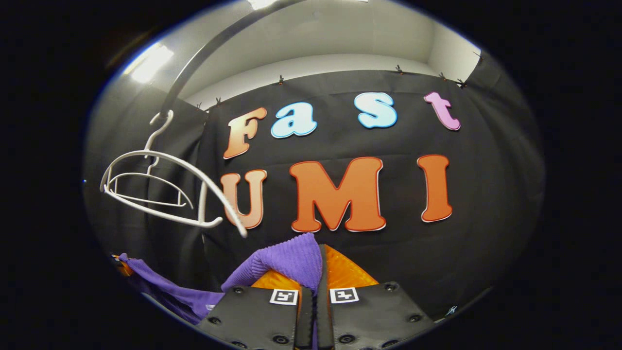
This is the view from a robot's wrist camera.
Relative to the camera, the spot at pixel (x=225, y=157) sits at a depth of 32.2 in.
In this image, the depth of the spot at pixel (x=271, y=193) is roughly 26.5 in.
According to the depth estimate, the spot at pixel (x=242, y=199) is 28.7 in from the camera.
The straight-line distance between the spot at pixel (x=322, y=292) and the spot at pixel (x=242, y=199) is 29.8 in.
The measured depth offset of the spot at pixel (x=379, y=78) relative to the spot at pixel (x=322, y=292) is 23.7 in.
